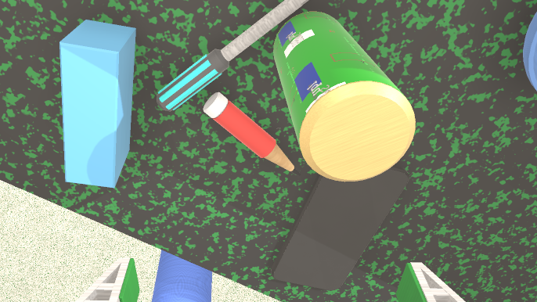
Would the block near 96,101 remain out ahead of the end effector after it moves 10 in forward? no
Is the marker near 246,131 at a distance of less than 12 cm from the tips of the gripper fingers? no
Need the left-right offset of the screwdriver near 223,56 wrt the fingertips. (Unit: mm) 22 mm to the left
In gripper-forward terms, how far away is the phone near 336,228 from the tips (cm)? 18.8 cm
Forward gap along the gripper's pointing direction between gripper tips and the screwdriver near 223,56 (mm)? 187 mm
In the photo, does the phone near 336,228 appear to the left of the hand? no
